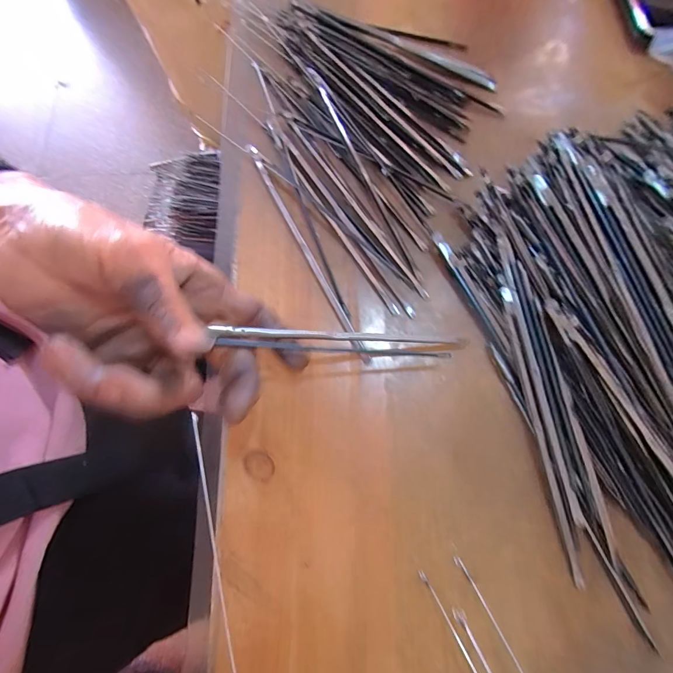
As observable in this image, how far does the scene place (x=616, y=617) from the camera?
19.6cm

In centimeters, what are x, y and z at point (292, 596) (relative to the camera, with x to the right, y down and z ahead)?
(-2.6, 15.2, 20.0)

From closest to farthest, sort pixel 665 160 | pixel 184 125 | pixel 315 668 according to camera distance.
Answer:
pixel 315 668 < pixel 665 160 < pixel 184 125

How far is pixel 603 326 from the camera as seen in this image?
0.207m

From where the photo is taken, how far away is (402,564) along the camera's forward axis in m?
0.202

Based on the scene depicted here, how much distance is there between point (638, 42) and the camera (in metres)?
0.303

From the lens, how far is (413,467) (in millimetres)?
216

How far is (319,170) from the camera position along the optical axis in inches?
10.40

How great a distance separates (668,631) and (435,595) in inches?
5.33

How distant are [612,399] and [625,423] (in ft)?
0.056

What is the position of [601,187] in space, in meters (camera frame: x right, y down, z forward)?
(0.163, -0.091, 0.210)

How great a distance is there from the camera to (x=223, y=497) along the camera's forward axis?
0.212m

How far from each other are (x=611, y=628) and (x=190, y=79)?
959 millimetres

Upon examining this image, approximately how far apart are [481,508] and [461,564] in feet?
0.109

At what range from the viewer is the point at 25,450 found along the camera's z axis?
234 mm

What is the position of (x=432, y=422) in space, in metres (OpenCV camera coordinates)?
(0.063, 0.056, 0.222)

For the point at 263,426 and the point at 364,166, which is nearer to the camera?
the point at 263,426

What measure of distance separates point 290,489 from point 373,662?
0.103 metres

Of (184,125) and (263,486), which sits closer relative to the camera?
(263,486)

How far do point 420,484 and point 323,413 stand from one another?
75 mm

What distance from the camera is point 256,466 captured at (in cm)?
21.7

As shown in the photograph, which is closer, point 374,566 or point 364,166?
point 374,566

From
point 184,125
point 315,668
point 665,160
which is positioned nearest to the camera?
point 315,668
